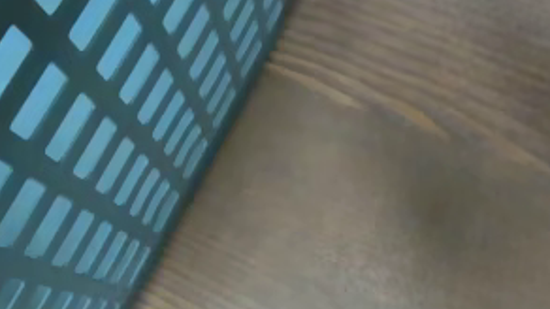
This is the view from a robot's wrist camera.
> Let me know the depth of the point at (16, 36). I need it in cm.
Approx. 18.9 centimeters.
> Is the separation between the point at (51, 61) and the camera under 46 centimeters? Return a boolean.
True
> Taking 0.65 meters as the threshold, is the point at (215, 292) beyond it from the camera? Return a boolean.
False
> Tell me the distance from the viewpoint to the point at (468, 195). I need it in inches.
Approx. 15.2 inches.
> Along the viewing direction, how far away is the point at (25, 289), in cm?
Approx. 24.8 centimeters.
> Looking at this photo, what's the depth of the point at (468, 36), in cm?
Approx. 42.6 centimeters.
